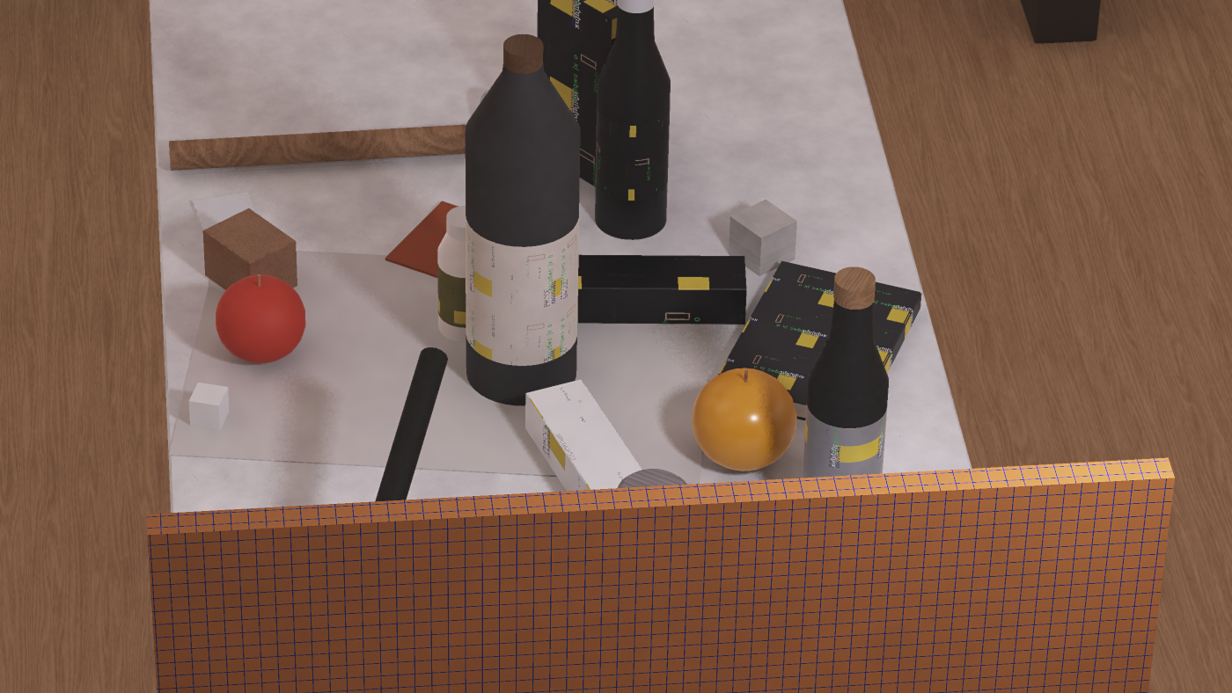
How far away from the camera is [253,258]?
3.468 meters

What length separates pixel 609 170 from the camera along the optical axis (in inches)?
139.51

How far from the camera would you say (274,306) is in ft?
11.139

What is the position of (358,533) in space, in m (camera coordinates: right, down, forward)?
(-0.158, 0.115, 2.652)

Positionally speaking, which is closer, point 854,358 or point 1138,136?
point 854,358

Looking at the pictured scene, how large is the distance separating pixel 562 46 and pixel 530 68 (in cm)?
34.9

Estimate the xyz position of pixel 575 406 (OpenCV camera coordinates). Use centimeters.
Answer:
(-3.1, 4.7, 333.9)

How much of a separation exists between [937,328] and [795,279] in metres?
1.207

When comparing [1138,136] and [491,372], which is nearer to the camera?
[491,372]

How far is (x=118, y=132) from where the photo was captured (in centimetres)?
497.0

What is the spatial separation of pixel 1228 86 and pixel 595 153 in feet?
5.420

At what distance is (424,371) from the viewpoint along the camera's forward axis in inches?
127.35

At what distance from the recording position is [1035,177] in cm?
493.1

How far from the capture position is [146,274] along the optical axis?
4.752 meters

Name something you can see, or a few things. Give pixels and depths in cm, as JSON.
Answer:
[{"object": "hammer", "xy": [318, 147], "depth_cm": 364.2}, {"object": "box", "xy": [662, 289], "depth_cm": 346.4}]

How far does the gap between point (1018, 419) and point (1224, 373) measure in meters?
0.243

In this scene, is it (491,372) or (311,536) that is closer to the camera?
(311,536)

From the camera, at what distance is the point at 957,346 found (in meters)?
4.674
